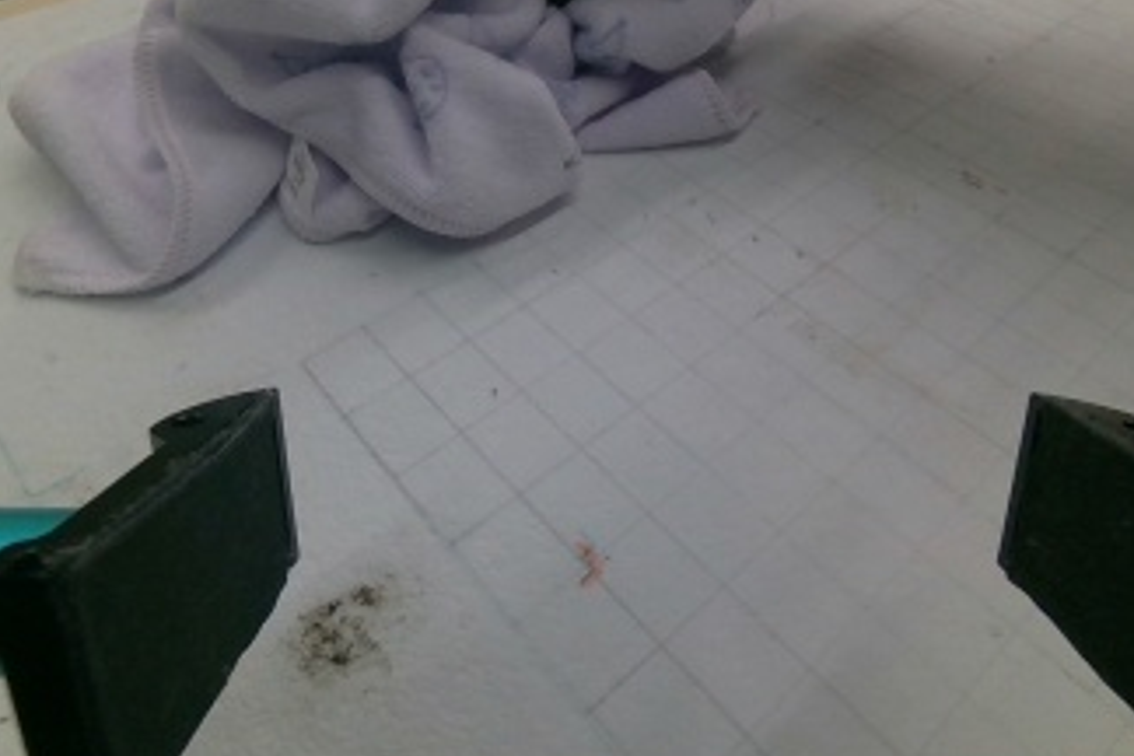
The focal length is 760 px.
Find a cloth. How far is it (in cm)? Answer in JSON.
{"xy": [372, 89], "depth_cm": 21.9}
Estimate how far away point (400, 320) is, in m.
0.217
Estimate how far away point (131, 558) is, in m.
0.064
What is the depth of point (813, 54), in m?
0.305
